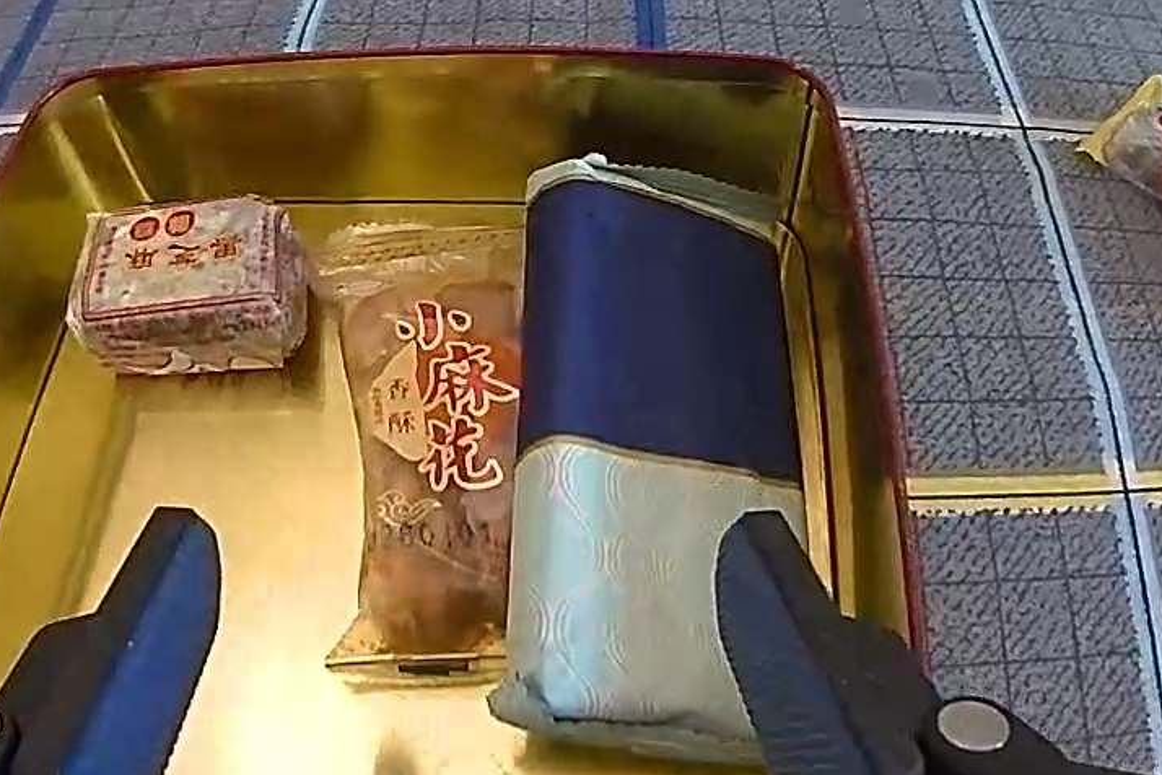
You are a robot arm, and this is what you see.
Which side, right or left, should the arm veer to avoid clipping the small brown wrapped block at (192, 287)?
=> right
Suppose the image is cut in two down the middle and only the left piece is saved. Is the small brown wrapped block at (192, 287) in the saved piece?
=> yes
